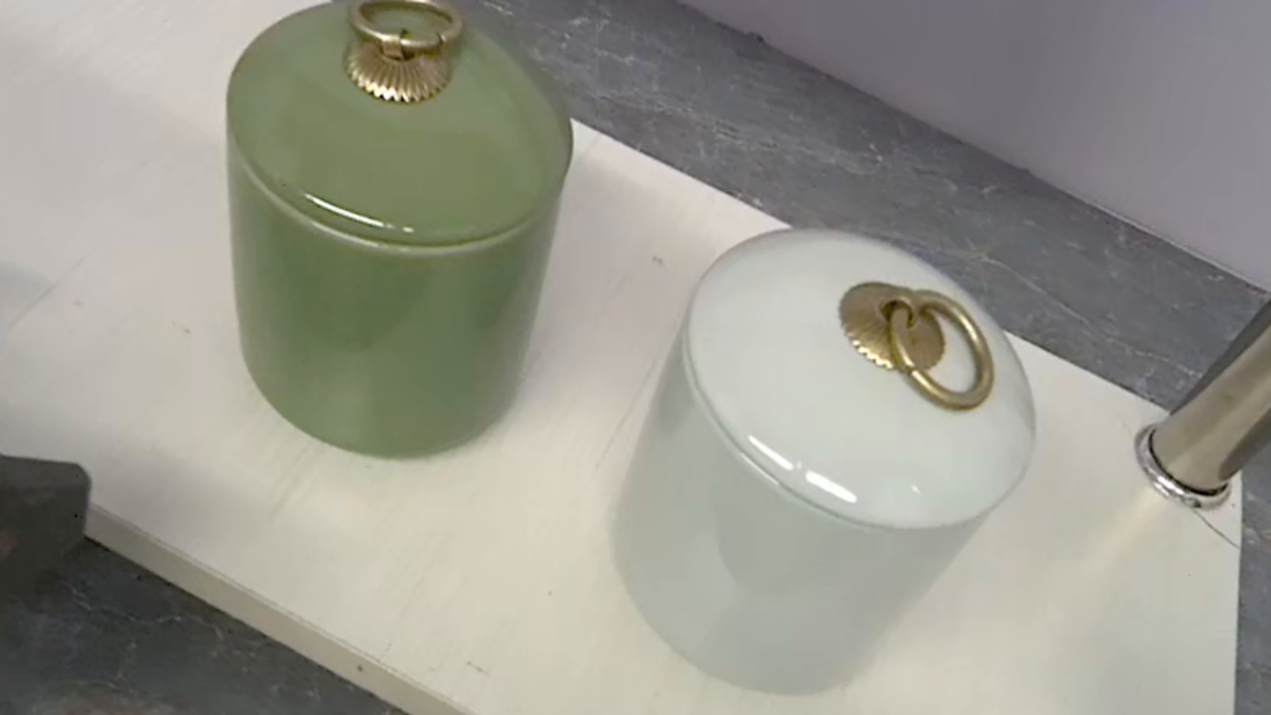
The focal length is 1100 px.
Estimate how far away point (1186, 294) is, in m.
0.513
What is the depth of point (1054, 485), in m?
0.328
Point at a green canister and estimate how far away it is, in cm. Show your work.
Pixel: (402, 133)
Opposite edges: (232, 224), (553, 224)
Size in pixels = 553 - 232 = 321 px
Real size ~ 6.9 cm
Distance from the camera = focal length * real size / size in pixels = 1100 * 6.9 / 321 = 23.6 cm
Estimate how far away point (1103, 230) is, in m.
0.528
